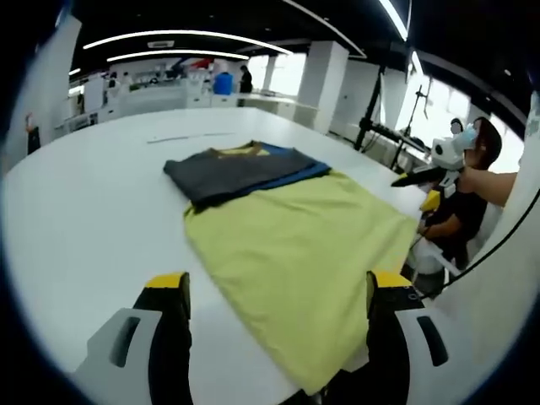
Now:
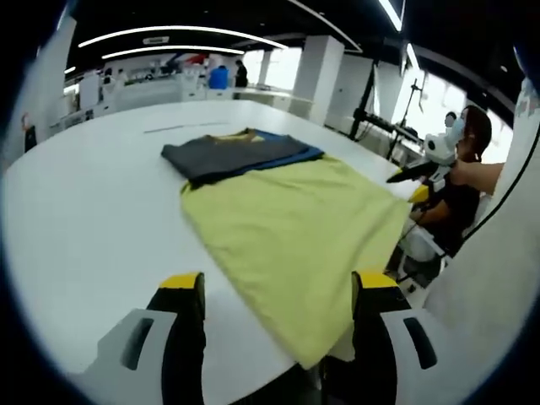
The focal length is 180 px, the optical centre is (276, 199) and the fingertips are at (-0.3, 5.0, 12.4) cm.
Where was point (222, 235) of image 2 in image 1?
[228, 265]
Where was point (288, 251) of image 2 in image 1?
[294, 281]
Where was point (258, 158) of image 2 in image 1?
[263, 176]
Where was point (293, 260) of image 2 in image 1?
[300, 289]
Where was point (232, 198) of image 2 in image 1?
[237, 222]
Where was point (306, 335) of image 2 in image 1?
[311, 362]
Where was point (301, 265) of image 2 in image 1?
[308, 294]
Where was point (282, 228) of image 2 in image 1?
[288, 255]
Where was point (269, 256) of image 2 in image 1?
[276, 287]
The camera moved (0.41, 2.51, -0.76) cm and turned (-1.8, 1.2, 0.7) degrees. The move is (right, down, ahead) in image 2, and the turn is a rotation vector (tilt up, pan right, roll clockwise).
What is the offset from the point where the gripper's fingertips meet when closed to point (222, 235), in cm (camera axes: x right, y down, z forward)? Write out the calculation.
Same point in image 1: (228, 265)
Lens distortion: too large to triangulate
Depth by eye ≈ 17.9 cm
Right of the camera ≈ -5.7 cm
Down from the camera ≈ 3.8 cm
Offset = (right, down, depth) − fingertips = (-5.7, 3.8, 17.9) − (-0.3, 5.0, 12.4) = (-5.4, -1.2, 5.5) cm
Between the fingers? no
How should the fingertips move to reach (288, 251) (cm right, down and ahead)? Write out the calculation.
Same point in image 1: (294, 281)
Lens distortion: too large to triangulate
Depth by eye ≈ 18.3 cm
Right of the camera ≈ 1.2 cm
Down from the camera ≈ 5.5 cm
Offset = (right, down, depth) − fingertips = (1.2, 5.5, 18.3) − (-0.3, 5.0, 12.4) = (1.5, 0.5, 5.9) cm
Between the fingers? no
